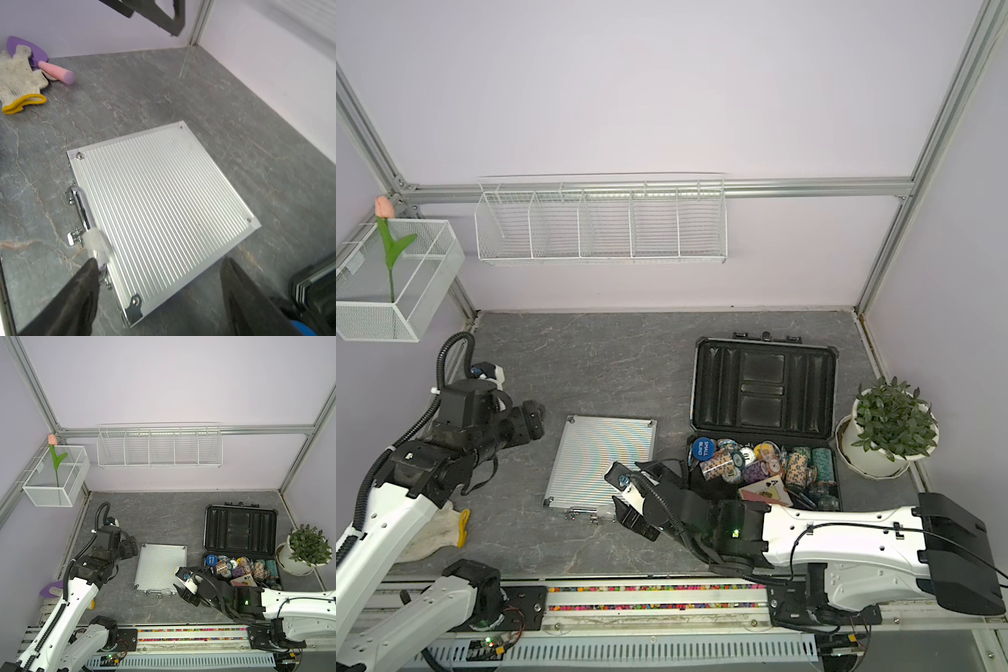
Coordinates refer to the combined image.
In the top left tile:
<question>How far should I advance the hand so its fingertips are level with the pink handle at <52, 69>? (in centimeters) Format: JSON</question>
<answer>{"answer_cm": 36.8}</answer>
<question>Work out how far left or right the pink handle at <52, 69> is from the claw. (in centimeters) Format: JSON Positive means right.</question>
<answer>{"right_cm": -22.7}</answer>
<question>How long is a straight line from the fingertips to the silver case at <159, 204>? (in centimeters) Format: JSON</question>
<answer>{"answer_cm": 21.7}</answer>
